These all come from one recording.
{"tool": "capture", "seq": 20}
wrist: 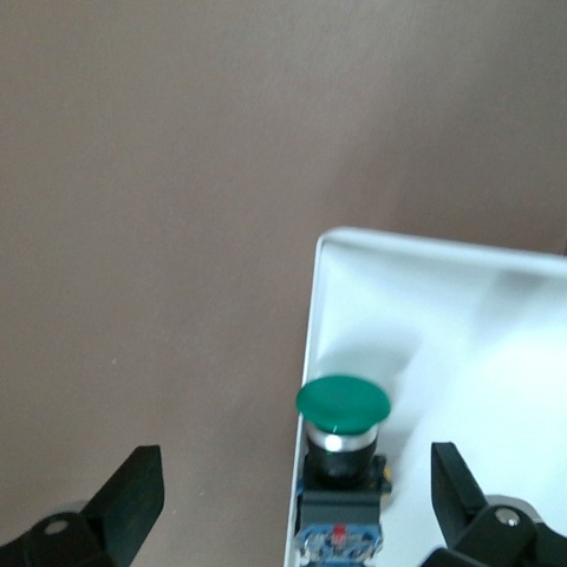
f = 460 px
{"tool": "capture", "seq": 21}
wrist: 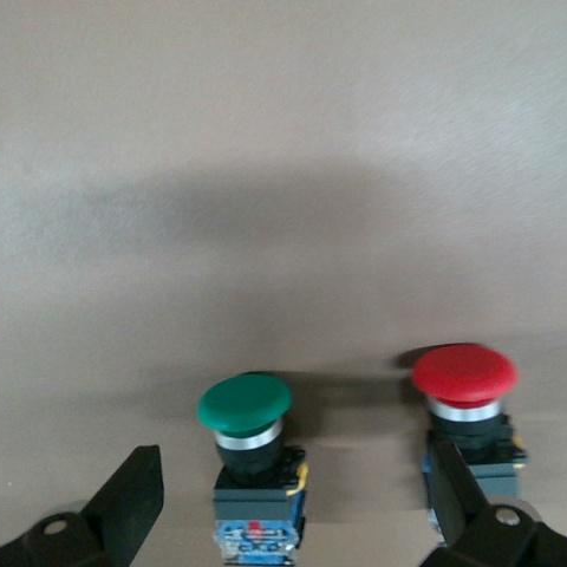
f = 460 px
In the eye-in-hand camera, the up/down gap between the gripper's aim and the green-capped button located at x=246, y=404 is one centimetre up.
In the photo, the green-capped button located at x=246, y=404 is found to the left of the gripper.
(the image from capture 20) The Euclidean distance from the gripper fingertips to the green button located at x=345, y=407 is four centimetres.
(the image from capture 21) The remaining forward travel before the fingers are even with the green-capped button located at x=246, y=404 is two centimetres.
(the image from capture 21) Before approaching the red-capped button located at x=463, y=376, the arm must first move six centimetres to the right and three centimetres up.
